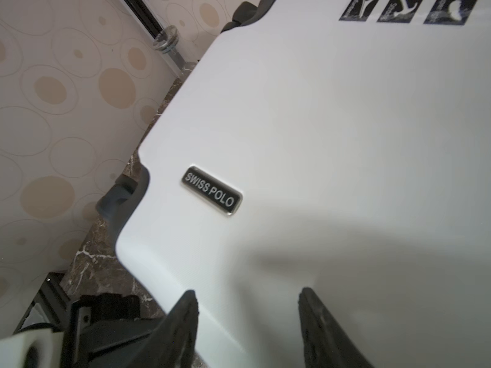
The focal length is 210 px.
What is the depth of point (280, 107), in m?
0.15
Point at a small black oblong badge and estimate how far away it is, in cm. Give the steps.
Location: (202, 184)
Opposite edges: (205, 198), (218, 180)
Apparent size = sqrt((218 - 205)^2 + (198 - 180)^2) = 22 px
Actual size ≈ 1.6 cm
Distance = focal length * actual size / apparent size = 210 * 1.6 / 22 = 15.3 cm
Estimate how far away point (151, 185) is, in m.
0.18
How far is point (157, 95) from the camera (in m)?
0.73
